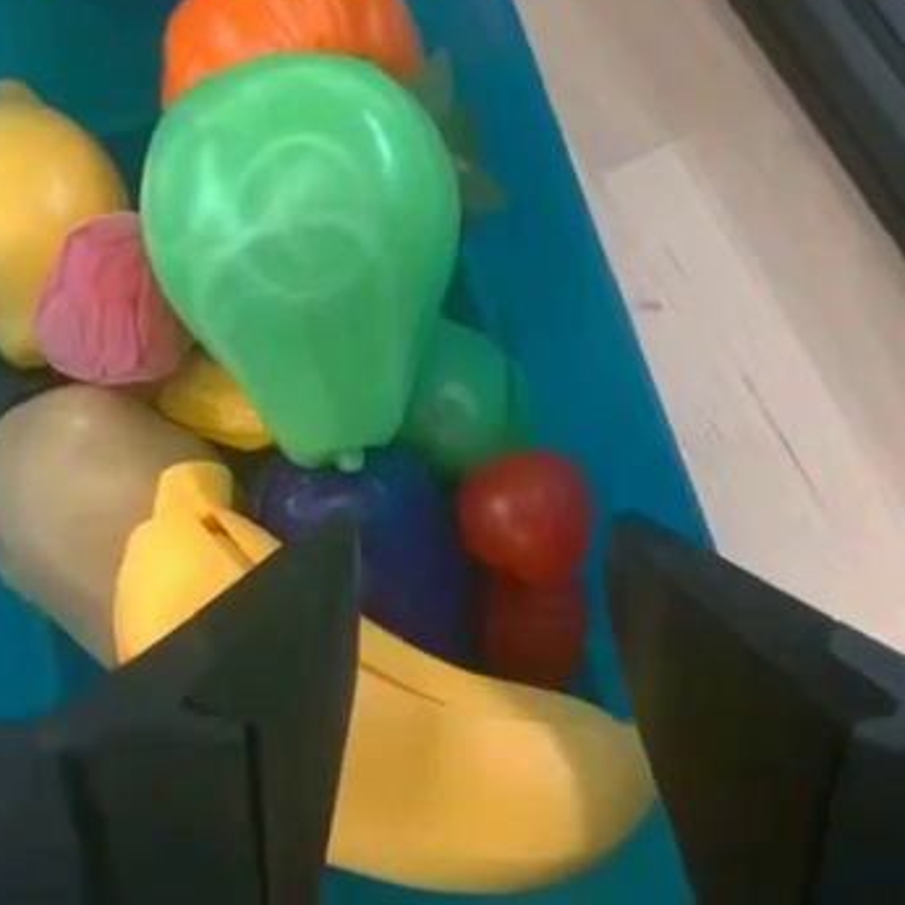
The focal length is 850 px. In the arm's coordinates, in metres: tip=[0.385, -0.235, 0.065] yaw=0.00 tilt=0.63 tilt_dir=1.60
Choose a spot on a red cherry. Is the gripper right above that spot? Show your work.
Red cherry: pixel (527, 516)
Going straight down, the gripper lands at: (463, 600)
Gap right in the image: about 0.012 m
Gap up in the image: about 0.015 m
Image right, in the arm's axes = (cos(yaw), sin(yaw)) = (cos(0.00), sin(0.00)) = (1.000, 0.000)
Image up, in the arm's axes = (-sin(yaw), cos(yaw)) = (0.000, 1.000)
Move = gap right * image right + gap up * image up = 0.012 * (1.000, 0.000) + 0.015 * (0.000, 1.000) = (0.012, 0.015) m
Goal = tip + move = (0.385, -0.235) + (0.012, 0.015) = (0.397, -0.220) m
Length of the move = sqrt(0.012^2 + 0.015^2) = 0.019 m
Lined up (within 0.02 m)? 0.019 < 0.02, so yes
